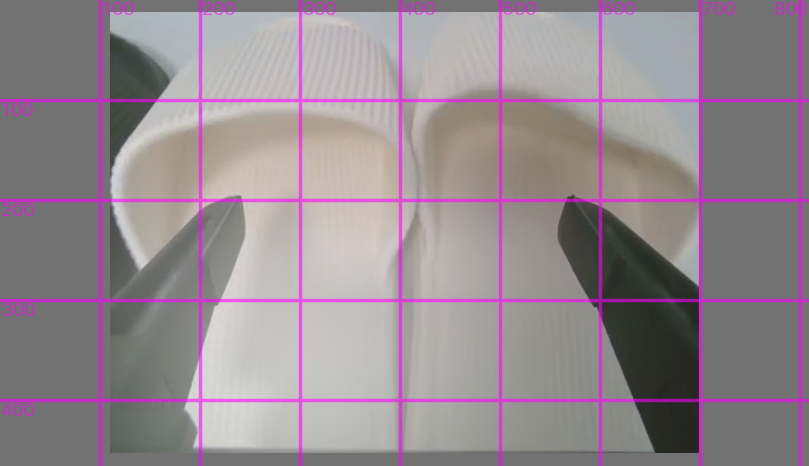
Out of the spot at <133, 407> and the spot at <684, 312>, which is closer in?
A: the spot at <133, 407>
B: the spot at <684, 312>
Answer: A
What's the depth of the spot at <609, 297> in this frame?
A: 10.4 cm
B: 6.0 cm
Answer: A
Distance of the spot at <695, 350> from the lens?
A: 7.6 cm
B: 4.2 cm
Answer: A
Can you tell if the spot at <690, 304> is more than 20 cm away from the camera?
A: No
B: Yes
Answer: A
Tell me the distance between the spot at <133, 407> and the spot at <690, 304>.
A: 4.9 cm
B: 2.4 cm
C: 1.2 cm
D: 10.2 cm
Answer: D
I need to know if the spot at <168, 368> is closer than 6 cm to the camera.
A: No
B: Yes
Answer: A
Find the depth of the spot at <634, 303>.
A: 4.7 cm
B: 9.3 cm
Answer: B
